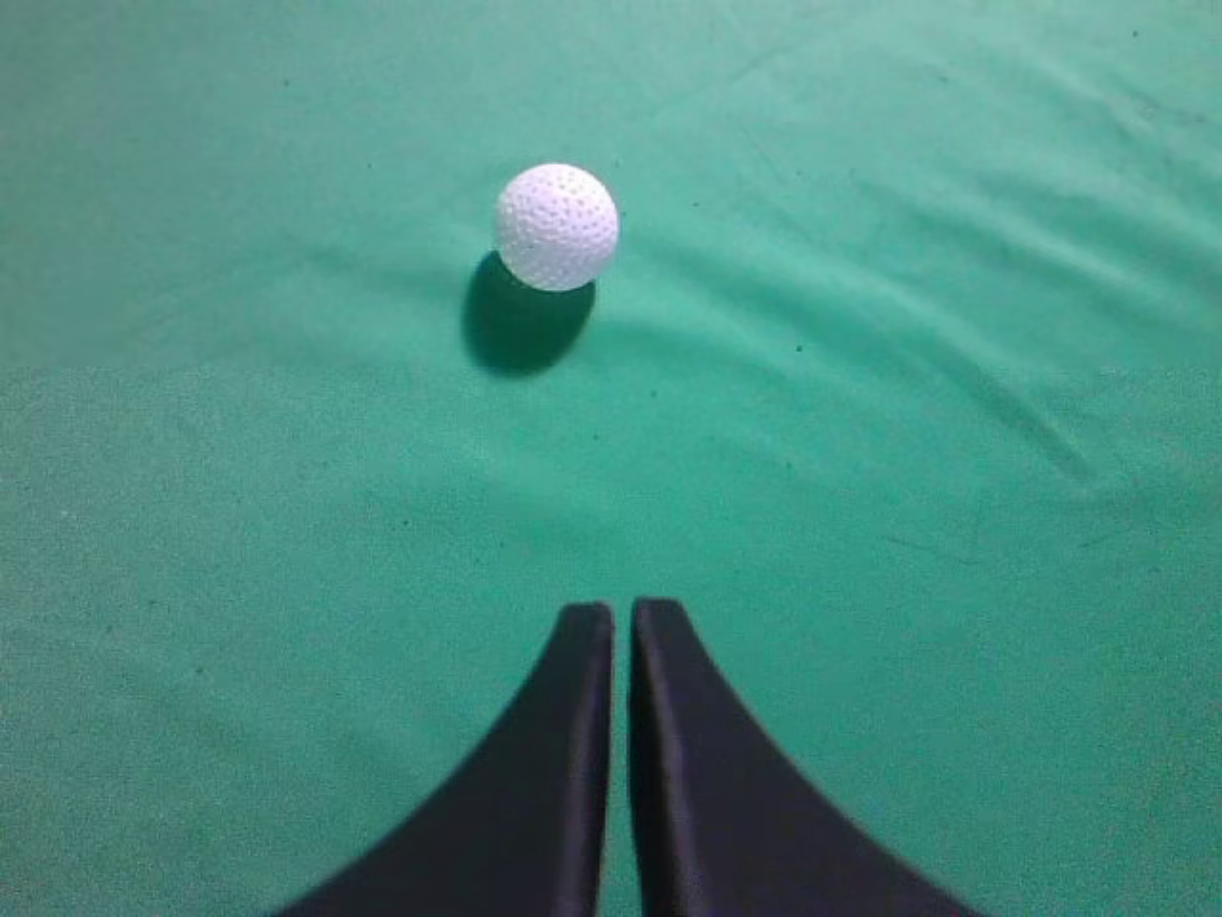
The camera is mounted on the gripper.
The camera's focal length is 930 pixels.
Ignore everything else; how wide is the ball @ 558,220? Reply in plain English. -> About 1.3 in.
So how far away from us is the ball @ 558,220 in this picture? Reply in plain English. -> Somewhere near 10.1 in.
